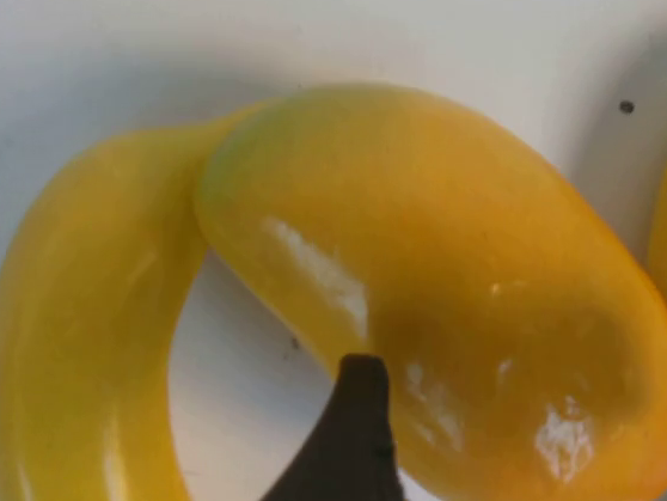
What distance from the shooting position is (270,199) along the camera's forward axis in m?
0.133

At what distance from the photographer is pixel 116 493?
0.144 m

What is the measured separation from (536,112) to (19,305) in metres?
0.131

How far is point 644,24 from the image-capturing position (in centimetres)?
19.2

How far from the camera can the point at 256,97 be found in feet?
0.563

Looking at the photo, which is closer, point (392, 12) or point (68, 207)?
point (68, 207)

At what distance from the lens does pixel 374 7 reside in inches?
6.93

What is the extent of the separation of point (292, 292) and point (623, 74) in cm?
11.4

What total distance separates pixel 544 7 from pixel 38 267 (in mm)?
135

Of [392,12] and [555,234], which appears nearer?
[555,234]

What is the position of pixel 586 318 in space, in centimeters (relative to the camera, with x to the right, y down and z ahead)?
(4.7, 1.3, 13.6)

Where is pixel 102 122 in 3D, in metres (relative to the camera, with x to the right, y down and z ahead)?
(-0.052, -0.029, 0.164)

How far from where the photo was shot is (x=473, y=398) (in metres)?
0.132

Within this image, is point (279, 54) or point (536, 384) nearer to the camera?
point (536, 384)

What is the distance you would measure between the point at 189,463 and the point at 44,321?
0.197 feet

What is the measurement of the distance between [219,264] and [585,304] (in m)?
0.083

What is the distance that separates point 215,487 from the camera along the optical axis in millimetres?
181

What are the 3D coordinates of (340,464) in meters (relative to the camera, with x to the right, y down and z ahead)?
(0.001, 0.023, 0.079)

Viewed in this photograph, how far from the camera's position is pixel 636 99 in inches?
7.64

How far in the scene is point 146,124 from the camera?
166 millimetres

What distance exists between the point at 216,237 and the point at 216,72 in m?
0.047
